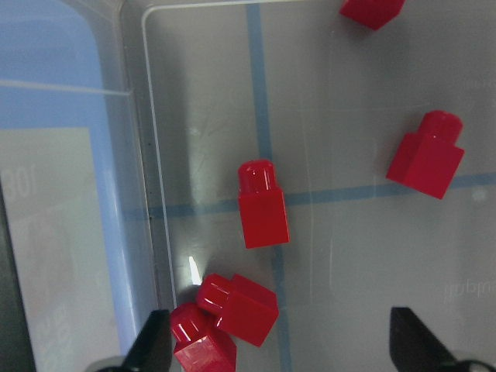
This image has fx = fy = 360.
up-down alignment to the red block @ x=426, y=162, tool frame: Up 65 millimeters
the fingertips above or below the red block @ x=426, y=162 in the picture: Below
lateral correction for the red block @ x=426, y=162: Right 106 millimeters
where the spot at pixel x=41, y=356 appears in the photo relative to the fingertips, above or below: Below
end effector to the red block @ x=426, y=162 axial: 91 millimeters
